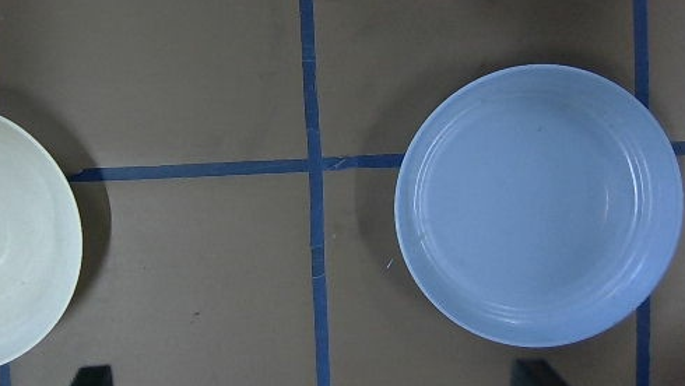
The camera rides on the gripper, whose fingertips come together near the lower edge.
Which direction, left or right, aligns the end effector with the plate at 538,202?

right

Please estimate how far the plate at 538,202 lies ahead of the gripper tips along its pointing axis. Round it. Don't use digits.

thirty-two centimetres

